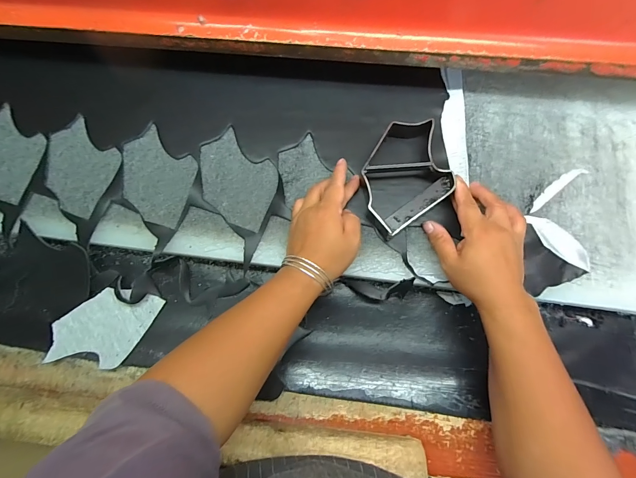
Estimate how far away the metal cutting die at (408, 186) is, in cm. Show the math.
Edges: (388, 125), (421, 217)
Real size ≈ 12.2 cm
Apparent size = √((421 - 388)² + (217 - 125)²) = 98 px
Focal length ≈ 310 px
Distance = focal length × real size / apparent size = 310 × 12.2 / 98 = 38.6 cm
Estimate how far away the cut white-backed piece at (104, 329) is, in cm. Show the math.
Edges: (42, 362), (165, 301)
Real size ≈ 17.6 cm
Apparent size = √((165 - 42)² + (362 - 301)²) = 137 px
Distance = focal length × real size / apparent size = 310 × 17.6 / 137 = 39.8 cm
